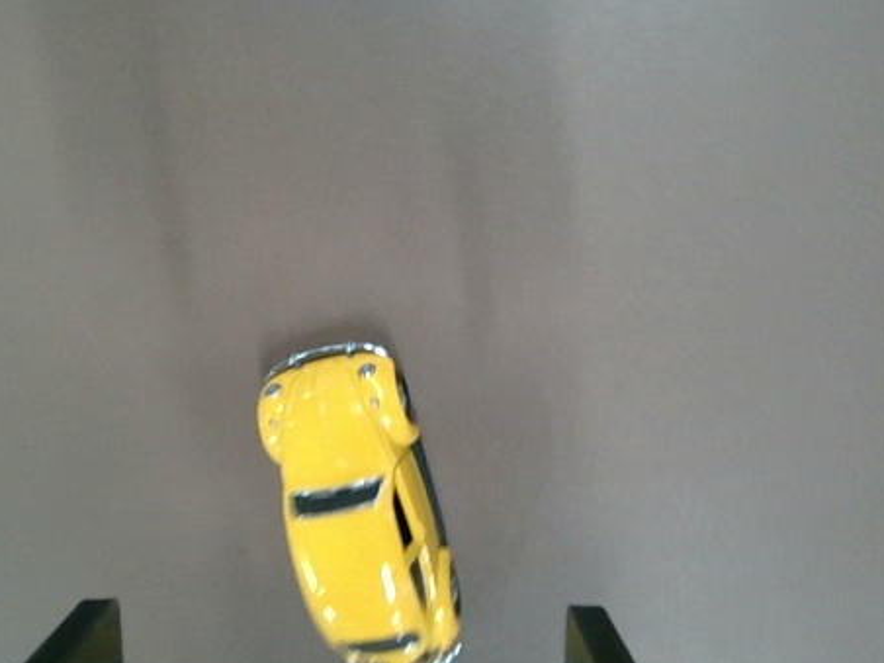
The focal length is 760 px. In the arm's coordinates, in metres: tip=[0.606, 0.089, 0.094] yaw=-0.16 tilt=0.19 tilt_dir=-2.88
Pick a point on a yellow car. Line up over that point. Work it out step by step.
Yellow car: at (370, 556)
Spot straight below the gripper: (393, 515)
Error right in the image ≈ -0.007 m
Error up in the image ≈ -0.012 m
Image right, in the arm's axes = (cos(yaw), sin(yaw)) = (cos(-0.16), sin(-0.16)) = (0.987, -0.159)
Image up, in the arm's axes = (-sin(yaw), cos(yaw)) = (0.159, 0.987)
Move = error right × image right + error up × image up = -0.007 × (0.987, -0.159) + (-0.012) × (0.159, 0.987) = (-0.009, -0.011) m
Target = tip + move = (0.606, 0.089) + (-0.009, -0.011) = (0.597, 0.078) m
Distance to move = √((-0.009)² + (-0.011)²) = 0.014 m
Lined up before moving (within 0.02 m)? 0.014 < 0.02, so yes
